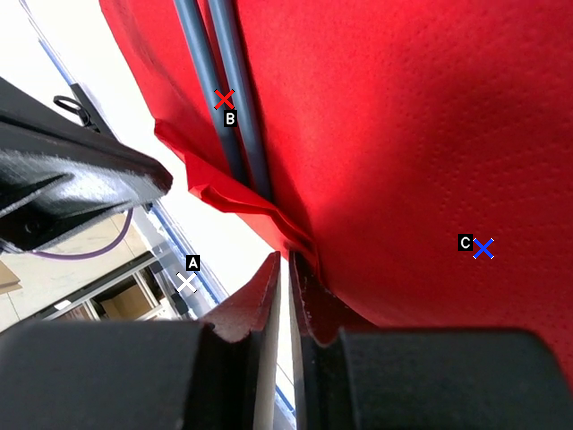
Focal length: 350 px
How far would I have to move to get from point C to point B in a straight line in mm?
about 92 millimeters
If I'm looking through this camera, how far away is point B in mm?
about 121 millimeters
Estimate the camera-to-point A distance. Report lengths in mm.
about 542 millimeters
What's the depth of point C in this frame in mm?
about 73 millimeters
